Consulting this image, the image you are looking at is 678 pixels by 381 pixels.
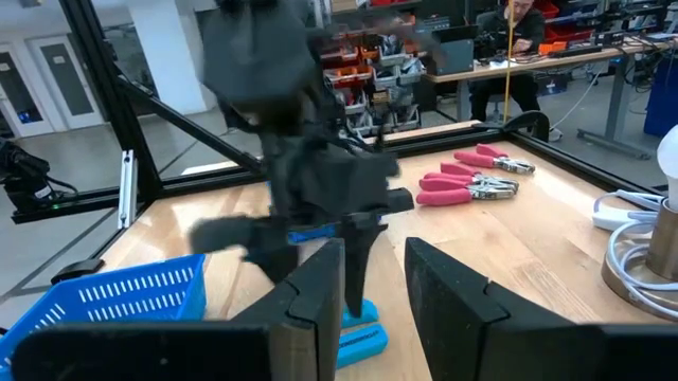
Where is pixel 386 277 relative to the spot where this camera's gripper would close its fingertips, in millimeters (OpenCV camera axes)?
(38, 72, 255)

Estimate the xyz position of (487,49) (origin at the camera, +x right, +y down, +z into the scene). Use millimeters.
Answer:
(1021, -994, 2370)

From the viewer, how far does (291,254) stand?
0.810 ft

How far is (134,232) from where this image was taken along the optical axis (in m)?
0.56

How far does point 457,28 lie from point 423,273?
235.4cm

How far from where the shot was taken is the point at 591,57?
2.09 m

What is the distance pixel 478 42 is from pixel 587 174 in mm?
2189

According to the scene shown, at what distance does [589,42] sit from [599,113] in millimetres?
1150

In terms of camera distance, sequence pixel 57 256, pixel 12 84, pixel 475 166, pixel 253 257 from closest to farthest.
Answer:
pixel 253 257, pixel 475 166, pixel 57 256, pixel 12 84

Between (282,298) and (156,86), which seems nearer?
(282,298)

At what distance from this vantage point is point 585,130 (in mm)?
2823

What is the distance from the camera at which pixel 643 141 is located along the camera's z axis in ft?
8.37

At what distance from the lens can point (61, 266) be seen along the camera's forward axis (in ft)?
7.14

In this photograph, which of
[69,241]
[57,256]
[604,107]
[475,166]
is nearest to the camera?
[475,166]

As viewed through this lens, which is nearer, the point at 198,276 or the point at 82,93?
the point at 198,276

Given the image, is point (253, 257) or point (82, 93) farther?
point (82, 93)

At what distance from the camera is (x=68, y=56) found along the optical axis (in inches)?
164.87

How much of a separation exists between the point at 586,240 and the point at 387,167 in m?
0.28

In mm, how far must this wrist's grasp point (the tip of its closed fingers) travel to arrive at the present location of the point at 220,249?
136

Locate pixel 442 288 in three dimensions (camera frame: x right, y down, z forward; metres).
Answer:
(0.022, 0.021, 0.075)

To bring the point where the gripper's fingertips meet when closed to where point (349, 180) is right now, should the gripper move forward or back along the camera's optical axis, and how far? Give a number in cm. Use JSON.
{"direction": "forward", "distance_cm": 9.9}

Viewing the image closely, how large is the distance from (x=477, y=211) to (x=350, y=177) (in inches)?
12.18

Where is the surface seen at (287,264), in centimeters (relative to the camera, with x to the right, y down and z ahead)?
(-3.8, 5.2, 24.8)

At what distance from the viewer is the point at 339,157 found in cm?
21.5

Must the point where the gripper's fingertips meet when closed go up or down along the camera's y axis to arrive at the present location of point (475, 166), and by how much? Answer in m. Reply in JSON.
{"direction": "up", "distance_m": 0.063}

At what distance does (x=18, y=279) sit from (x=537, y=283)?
281.7 centimetres

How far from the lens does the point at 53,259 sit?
2256 millimetres
